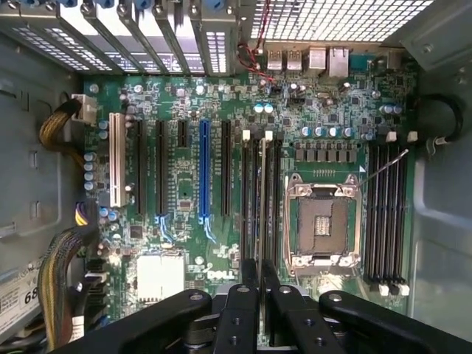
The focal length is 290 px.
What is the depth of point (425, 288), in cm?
26.9
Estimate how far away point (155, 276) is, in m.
0.278
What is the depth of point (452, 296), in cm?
23.7
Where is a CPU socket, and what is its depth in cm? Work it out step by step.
Pixel: (322, 225)
Opposite edges: (323, 184), (323, 266)
Span in the image = 266 - 184 = 82 px
Actual span ≈ 8.2 cm
Distance from the camera = focal length · actual span / span in the image = 290 · 8.2 / 82 = 29.0 cm
